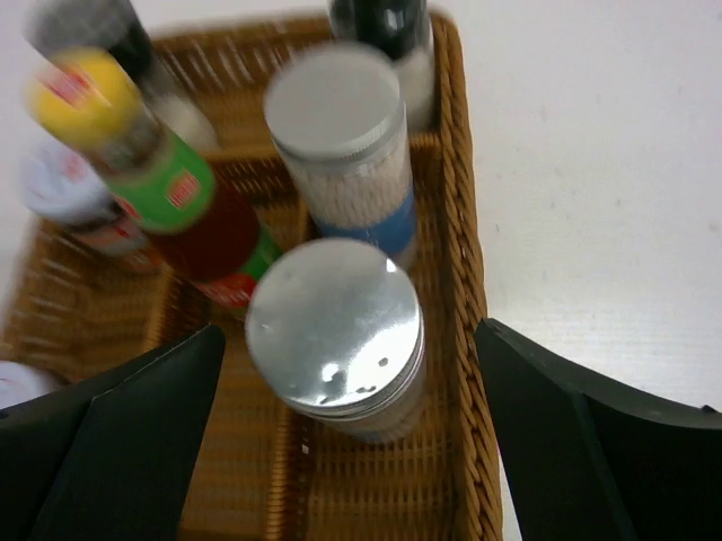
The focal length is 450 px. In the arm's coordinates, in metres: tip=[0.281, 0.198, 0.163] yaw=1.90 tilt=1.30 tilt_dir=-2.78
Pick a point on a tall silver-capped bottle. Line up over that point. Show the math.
Tall silver-capped bottle: at (333, 321)
Where the gripper would land: (348, 331)
Offset right in the image ≈ -0.003 m
Offset up in the image ≈ 0.001 m
Image right, in the arm's axes = (cos(yaw), sin(yaw)) = (cos(1.90), sin(1.90)) = (-0.323, 0.946)
Image up, in the arm's axes = (-sin(yaw), cos(yaw)) = (-0.946, -0.323)
Move = offset right × image right + offset up × image up = -0.003 × (-0.323, 0.946) + 0.001 × (-0.946, -0.323) = (0.000, -0.003) m
Goal = tip + move = (0.281, 0.198) + (0.000, -0.003) = (0.281, 0.195) m
Length of the move = √(0.000² + (-0.003)²) = 0.003 m
Lined up before the move (within 0.02 m)? 0.003 < 0.02, so yes
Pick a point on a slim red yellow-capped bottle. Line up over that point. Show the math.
Slim red yellow-capped bottle: at (186, 209)
Where the gripper would land: (348, 331)
Offset right in the image ≈ -0.070 m
Offset up in the image ≈ 0.060 m
Image right, in the arm's axes = (cos(yaw), sin(yaw)) = (cos(1.90), sin(1.90)) = (-0.323, 0.946)
Image up, in the arm's axes = (-sin(yaw), cos(yaw)) = (-0.946, -0.323)
Move = offset right × image right + offset up × image up = -0.070 × (-0.323, 0.946) + 0.060 × (-0.946, -0.323) = (-0.034, -0.086) m
Goal = tip + move = (0.281, 0.198) + (-0.034, -0.086) = (0.247, 0.112) m
Length of the move = √((-0.034)² + (-0.086)²) = 0.092 m
Lined up before the move (within 0.02 m)? 0.092 ≥ 0.02, so no
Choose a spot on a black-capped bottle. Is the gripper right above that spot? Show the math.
Black-capped bottle: at (384, 25)
Where the gripper would land: (348, 331)
Offset right in the image ≈ 0.015 m
Offset up in the image ≈ 0.184 m
Image right, in the arm's axes = (cos(yaw), sin(yaw)) = (cos(1.90), sin(1.90)) = (-0.323, 0.946)
Image up, in the arm's axes = (-sin(yaw), cos(yaw)) = (-0.946, -0.323)
Move = offset right × image right + offset up × image up = 0.015 × (-0.323, 0.946) + 0.184 × (-0.946, -0.323) = (-0.179, -0.045) m
Goal = tip + move = (0.281, 0.198) + (-0.179, -0.045) = (0.102, 0.153) m
Length of the move = √((-0.179)² + (-0.045)²) = 0.185 m
Lined up (within 0.02 m)? 0.185 ≥ 0.02, so no
